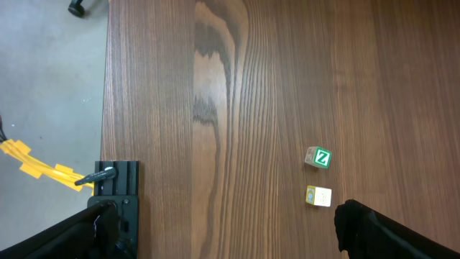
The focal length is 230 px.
> left or right of the jaws: the pale whitish block @ (x=318, y=197)
Right.
> Forward distance along the tool axis, fingertips to the green-faced cube @ (x=318, y=155)?
26.9 cm.
> From the wrist camera view, is the green-faced cube @ (x=318, y=155) on the gripper's left side?
No.
